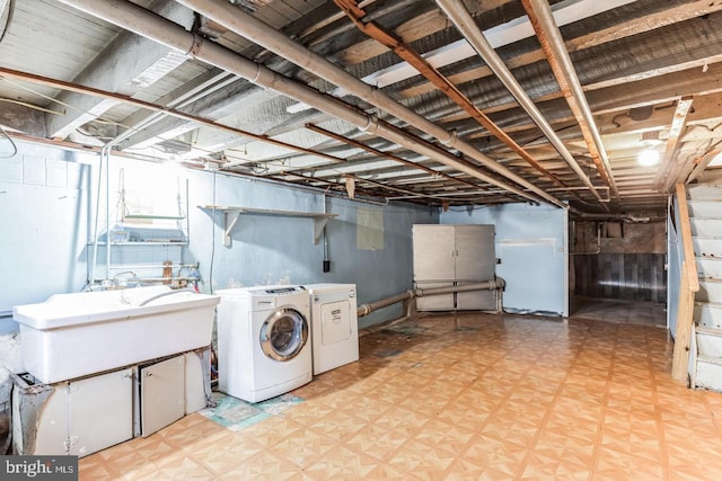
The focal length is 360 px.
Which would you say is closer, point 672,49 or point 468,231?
point 672,49

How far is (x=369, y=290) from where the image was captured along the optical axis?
564 centimetres

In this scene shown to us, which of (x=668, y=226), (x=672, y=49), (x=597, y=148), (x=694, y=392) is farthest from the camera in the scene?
(x=668, y=226)

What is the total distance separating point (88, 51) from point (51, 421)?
6.90 ft

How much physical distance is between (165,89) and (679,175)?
15.8 feet

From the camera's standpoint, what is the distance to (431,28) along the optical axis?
1307 millimetres

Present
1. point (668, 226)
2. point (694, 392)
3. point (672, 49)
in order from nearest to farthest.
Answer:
point (672, 49) → point (694, 392) → point (668, 226)

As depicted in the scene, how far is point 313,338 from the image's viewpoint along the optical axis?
3580 millimetres

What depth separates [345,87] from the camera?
1536mm

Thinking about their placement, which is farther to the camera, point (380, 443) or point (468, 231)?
point (468, 231)

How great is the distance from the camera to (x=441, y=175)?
3879 mm

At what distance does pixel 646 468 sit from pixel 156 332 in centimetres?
319

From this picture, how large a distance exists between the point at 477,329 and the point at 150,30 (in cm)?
532

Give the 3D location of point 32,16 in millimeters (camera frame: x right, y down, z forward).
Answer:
(-1274, -870, 1382)

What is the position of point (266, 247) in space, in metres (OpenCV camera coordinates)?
(-1.09, 0.08, 4.14)

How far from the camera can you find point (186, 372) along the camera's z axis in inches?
109

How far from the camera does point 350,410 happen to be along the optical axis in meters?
2.84

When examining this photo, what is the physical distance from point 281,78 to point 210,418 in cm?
253

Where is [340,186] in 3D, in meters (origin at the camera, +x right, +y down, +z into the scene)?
(-0.28, -0.74, 4.85)

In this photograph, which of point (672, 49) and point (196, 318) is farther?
point (196, 318)

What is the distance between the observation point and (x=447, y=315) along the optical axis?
254 inches

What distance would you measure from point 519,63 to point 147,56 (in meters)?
1.60

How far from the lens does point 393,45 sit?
1306 mm
